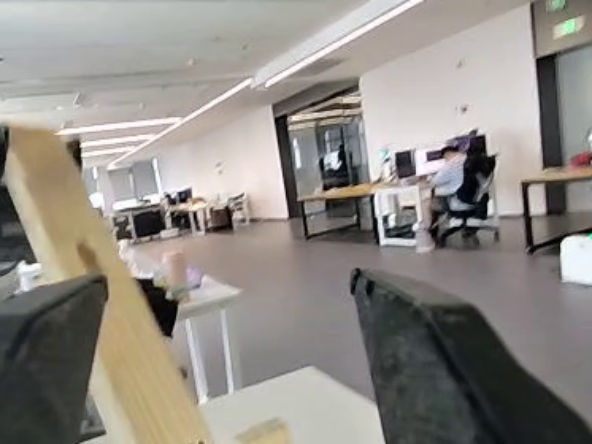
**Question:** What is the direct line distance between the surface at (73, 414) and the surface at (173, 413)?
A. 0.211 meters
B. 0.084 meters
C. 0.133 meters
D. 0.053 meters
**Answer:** C.

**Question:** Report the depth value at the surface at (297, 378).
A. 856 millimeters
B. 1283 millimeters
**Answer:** A.

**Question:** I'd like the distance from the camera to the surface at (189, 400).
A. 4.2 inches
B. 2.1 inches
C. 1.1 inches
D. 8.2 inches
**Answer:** D.

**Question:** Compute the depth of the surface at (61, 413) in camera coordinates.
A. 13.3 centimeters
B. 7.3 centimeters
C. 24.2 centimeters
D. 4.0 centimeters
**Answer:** B.

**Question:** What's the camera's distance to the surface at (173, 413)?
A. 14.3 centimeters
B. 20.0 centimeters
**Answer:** B.

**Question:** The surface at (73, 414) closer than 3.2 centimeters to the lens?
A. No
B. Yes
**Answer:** A.

